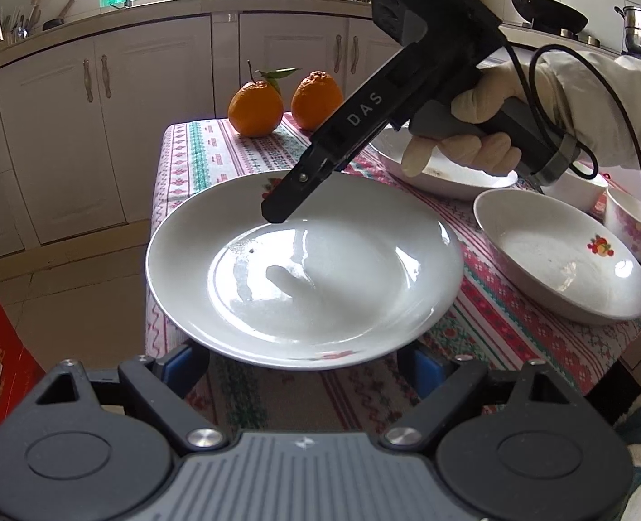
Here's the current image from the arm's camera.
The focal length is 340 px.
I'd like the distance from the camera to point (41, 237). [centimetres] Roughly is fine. 93
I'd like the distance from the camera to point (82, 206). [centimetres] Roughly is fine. 96
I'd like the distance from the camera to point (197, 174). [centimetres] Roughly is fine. 34
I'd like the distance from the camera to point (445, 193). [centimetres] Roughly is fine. 31
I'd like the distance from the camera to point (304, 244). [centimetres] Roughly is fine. 22
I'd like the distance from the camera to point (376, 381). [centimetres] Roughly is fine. 16
